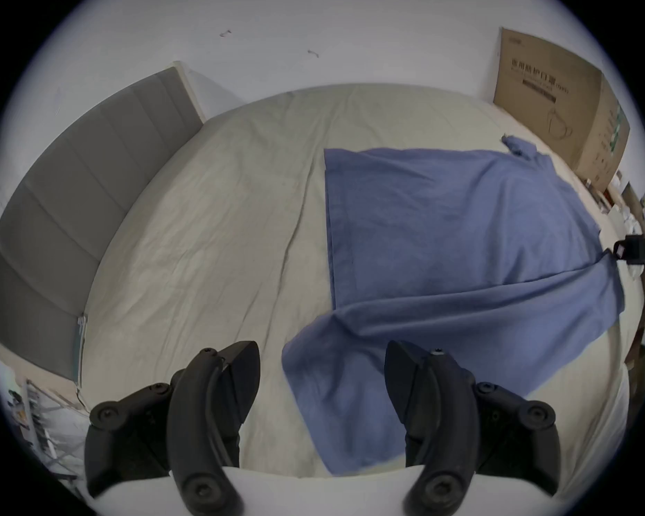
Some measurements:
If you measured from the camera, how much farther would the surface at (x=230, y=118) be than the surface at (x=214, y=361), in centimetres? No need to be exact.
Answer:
Approx. 52 cm.
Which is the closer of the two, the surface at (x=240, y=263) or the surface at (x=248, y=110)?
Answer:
The surface at (x=240, y=263).
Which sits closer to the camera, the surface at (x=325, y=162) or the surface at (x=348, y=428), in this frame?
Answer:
The surface at (x=348, y=428).
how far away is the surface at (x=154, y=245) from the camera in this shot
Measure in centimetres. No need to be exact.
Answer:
Approx. 26 cm.
